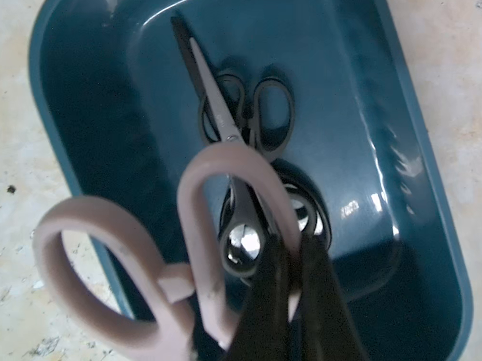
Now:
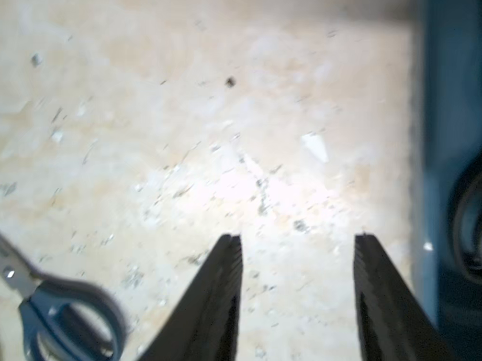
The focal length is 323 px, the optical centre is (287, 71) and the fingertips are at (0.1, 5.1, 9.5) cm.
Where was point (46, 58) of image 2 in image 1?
out of view
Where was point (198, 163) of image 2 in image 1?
[9, 266]
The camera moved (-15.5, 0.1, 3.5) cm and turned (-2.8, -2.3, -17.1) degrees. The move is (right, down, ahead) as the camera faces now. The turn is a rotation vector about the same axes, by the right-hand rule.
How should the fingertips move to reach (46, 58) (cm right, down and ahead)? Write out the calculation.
In image 1: out of view, so can't triangulate
Depth by eye ≈ 19.6 cm
Right of the camera ≈ -14.8 cm
Down from the camera ≈ -0.7 cm
Offset = (right, down, depth) - fingertips = (-14.8, -0.7, 19.6) - (0.1, 5.1, 9.5) = (-14.9, -5.8, 10.1) cm
Is that point where the fingertips would close? no
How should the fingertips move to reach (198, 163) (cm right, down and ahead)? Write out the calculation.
In image 1: (9, 266)
Lens distortion: small
With the camera's turn undone = (9, 266) rotated by (2.8, 2.3, 17.1) degrees = (-4, 157)
Disparity in x = -4 - 198 = -202 px
Pixels from centre = -4 - 287 = -291 px
Depth = (focal length * move right - pixels from centre * move ahead) / disparity = (323 * (-15.5) - (-291) * 3.5) / (-202) = (-5006.5 - (-1018.5)) / (-202) = -3988 / (-202) = 19.7 cm
Right of the camera ≈ -5.5 cm
Down from the camera ≈ 5.3 cm
Offset = (right, down, depth) - fingertips = (-5.5, 5.3, 19.7) - (0.1, 5.1, 9.5) = (-5.6, 0.2, 10.2) cm
Is that point where the fingertips would close? no
